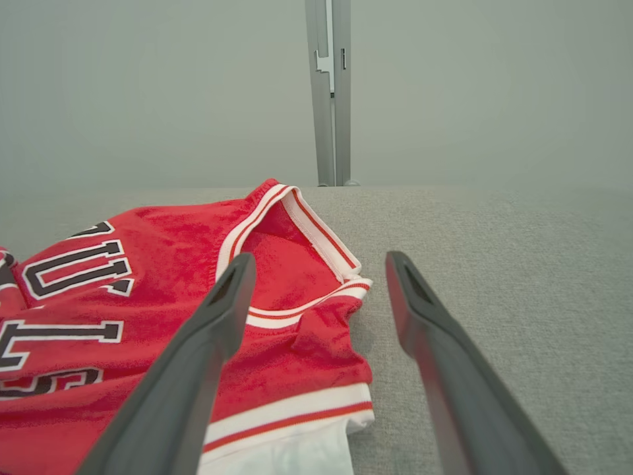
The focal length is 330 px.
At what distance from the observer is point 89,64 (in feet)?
2.17

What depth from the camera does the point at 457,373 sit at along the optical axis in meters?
0.07

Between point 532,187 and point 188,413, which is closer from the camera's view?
point 188,413

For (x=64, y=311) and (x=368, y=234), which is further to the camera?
(x=368, y=234)

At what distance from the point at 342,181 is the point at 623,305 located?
1.850 ft

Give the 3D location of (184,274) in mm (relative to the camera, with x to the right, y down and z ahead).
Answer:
(-95, 27, 232)

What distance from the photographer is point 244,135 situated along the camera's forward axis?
704mm

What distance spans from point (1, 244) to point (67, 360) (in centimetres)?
28.4

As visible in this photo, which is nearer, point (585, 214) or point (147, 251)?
point (147, 251)

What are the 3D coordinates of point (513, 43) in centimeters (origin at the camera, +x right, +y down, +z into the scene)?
(33.9, -33.5, 55.9)

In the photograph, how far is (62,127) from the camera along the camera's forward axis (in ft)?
2.45

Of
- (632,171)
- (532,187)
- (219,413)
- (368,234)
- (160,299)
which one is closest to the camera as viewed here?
(219,413)

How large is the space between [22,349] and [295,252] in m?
0.18

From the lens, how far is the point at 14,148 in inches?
31.20

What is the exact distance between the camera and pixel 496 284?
0.25 m

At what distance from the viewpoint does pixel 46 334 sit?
0.571ft

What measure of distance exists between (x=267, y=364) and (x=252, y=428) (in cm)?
3.2

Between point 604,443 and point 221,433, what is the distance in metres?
0.19

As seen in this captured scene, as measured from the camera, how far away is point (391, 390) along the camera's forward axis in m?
0.19

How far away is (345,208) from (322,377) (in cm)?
22.8

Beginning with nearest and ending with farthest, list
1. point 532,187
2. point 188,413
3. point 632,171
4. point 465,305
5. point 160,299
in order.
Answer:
point 188,413
point 160,299
point 465,305
point 532,187
point 632,171

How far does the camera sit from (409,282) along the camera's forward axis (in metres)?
0.09

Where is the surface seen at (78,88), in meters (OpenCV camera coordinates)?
(-0.527, -0.331, 0.690)
